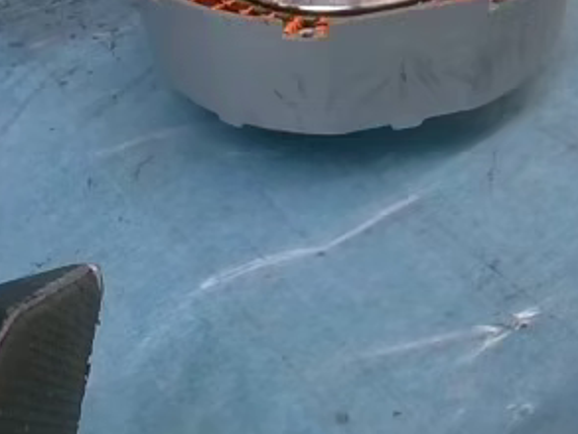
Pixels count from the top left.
### Does the camera see the surface at 271,415 at a greater distance than the surface at 559,217?
no

### depth from camera for the surface at 369,139
17 centimetres.

### From the surface at 369,139, how far is the surface at 186,425?
8 centimetres or so.

### How far does the surface at 326,125 lie from the point of view of this shot?
Around 15 centimetres.

### The surface at 186,425 is how far from the camera?
It's 12 centimetres away.

### For this image, determine the depth of the surface at 314,202.
The surface at 314,202 sits about 16 centimetres away.

